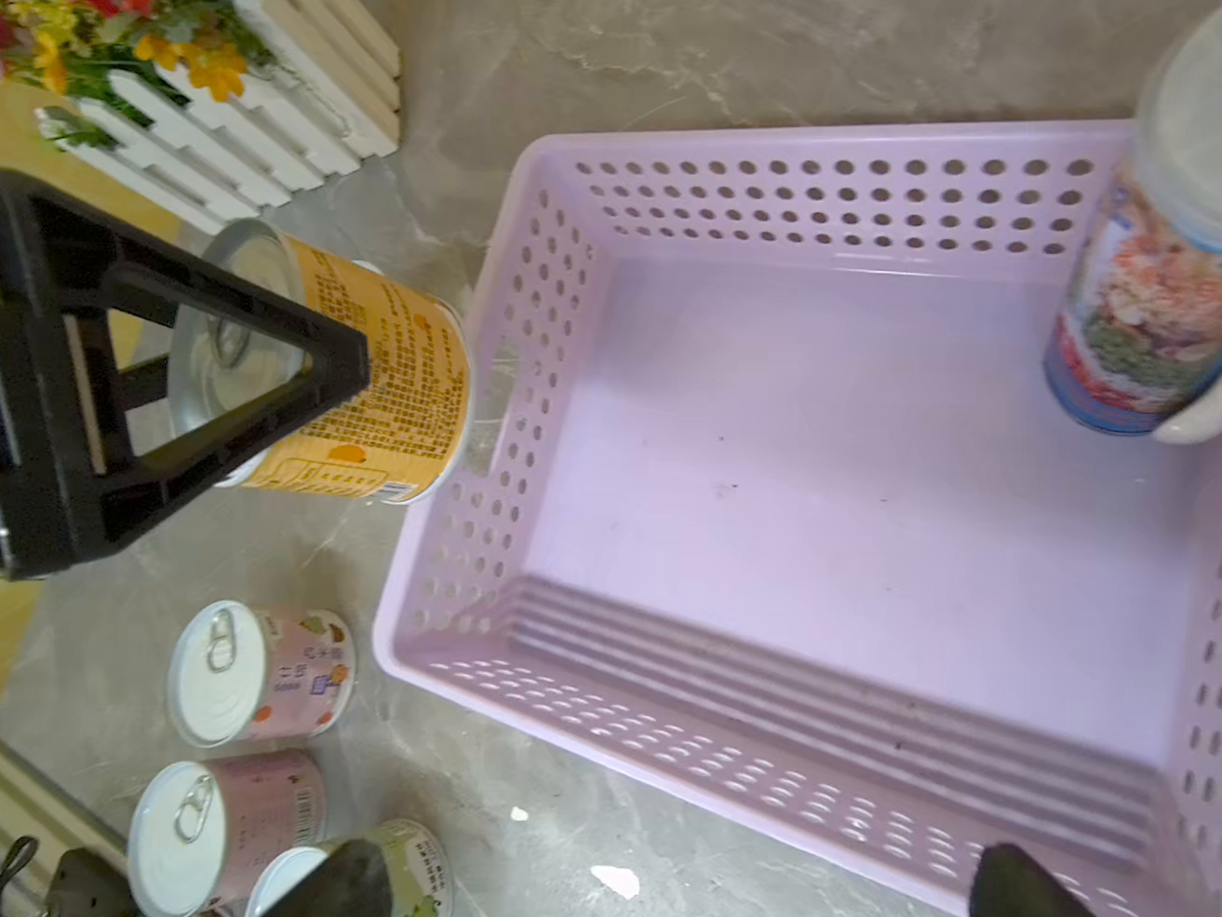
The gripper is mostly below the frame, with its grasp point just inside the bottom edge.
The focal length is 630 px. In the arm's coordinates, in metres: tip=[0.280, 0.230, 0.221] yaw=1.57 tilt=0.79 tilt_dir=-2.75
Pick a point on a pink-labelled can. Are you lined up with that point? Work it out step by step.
Pink-labelled can: pixel (223, 811)
Going straight down, the gripper lands at: (832, 754)
Offset right in the image ≈ -0.305 m
Offset up in the image ≈ -0.033 m
Image right, in the arm's axes = (cos(yaw), sin(yaw)) = (cos(1.57), sin(1.57)) = (0.001, 1.000)
Image up, in the arm's axes = (-sin(yaw), cos(yaw)) = (-1.000, 0.001)
Move = offset right × image right + offset up × image up = -0.305 × (0.001, 1.000) + (-0.033) × (-1.000, 0.001) = (0.033, -0.305) m
New position = tip + move = (0.280, 0.230) + (0.033, -0.305) = (0.313, -0.075) m
Distance to move = √(0.033² + (-0.305)²) = 0.307 m
Lined up (within 0.02 m)? 0.307 ≥ 0.02, so no
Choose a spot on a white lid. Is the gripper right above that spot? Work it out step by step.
White lid: pixel (174, 850)
Going straight down, the gripper lands at: (832, 754)
Offset right in the image ≈ -0.339 m
Offset up in the image ≈ -0.054 m
Image right, in the arm's axes = (cos(yaw), sin(yaw)) = (cos(1.57), sin(1.57)) = (0.001, 1.000)
Image up, in the arm's axes = (-sin(yaw), cos(yaw)) = (-1.000, 0.001)
Move = offset right × image right + offset up × image up = -0.339 × (0.001, 1.000) + (-0.054) × (-1.000, 0.001) = (0.054, -0.339) m
New position = tip + move = (0.280, 0.230) + (0.054, -0.339) = (0.334, -0.109) m
Distance to move = √(0.054² + (-0.339)²) = 0.343 m
Lined up (within 0.02 m)? 0.343 ≥ 0.02, so no
